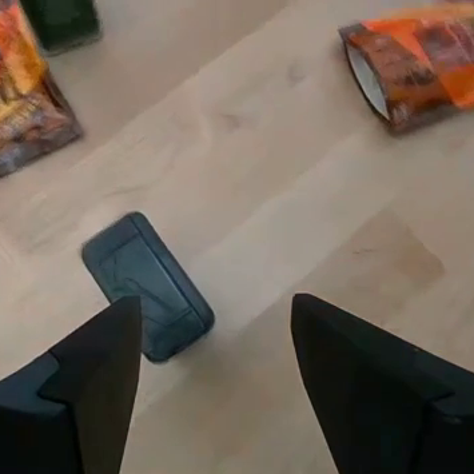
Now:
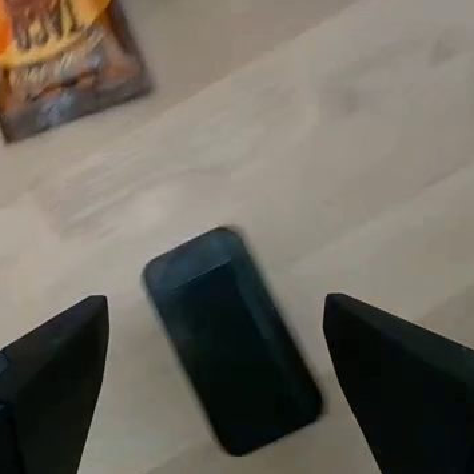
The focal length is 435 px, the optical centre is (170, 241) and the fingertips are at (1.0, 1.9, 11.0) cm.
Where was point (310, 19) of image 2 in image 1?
[195, 65]
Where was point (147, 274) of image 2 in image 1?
[84, 251]
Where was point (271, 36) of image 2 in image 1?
[169, 82]
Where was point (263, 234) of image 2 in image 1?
[185, 228]
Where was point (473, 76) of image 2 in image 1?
[320, 90]
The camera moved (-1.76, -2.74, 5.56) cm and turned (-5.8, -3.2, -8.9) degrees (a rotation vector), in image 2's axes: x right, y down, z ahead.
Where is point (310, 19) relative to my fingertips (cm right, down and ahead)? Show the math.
In image 1: (195, 65)
Lens distortion: small
Without the rotation = (195, 65) rotated by (5.8, 3.2, 8.9) degrees = (253, 19)
Parallax in x = 253 − 310 = -57 px
Pixels from centre = 253 − 170 = 83 px
Depth = (focal length × move right − pixels from centre × move ahead) / parallax = (435 × (-1.76) − 83 × 5.56) / (-57) = (-765.6 − 461.48) / (-57) = -1227.08 / (-57) = 21.5 cm
Right of the camera ≈ 7.0 cm
Down from the camera ≈ -11.1 cm
Offset = (right, down, depth) − fingertips = (7.0, -11.1, 21.5) − (1.0, 1.9, 11.0) = (6.0, -13.0, 10.5) cm
If I closed now, would that point be between the fingertips? no
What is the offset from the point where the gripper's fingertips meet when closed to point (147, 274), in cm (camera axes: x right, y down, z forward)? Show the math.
In image 1: (84, 251)
Lens distortion: small
Without the rotation = (84, 251) rotated by (5.8, 3.2, 8.9) degrees = (112, 196)
Parallax in y = 196 − 274 = -78 px
Pixels from centre = 196 − 241 = -45 px
Depth = (focal length × move down − pixels from centre × move ahead) / parallax = (435 × (-2.74) − (-45) × 5.56) / (-78) = (-1191.9 − (-250.2)) / (-78) = -941.7 / (-78) = 12.1 cm
Right of the camera = (x − centre x) × depth / focal length = (147 − 170) × 12.1 / 435 = -0.6 cm
Down from the camera = (y − centre y) × depth / focal length = (274 − 241) × 12.1 / 435 = 0.9 cm
Offset = (right, down, depth) − fingertips = (-0.6, 0.9, 12.1) − (1.0, 1.9, 11.0) = (-1.6, -1.0, 1.1) cm
If I closed now, would that point be between the fingertips? maybe
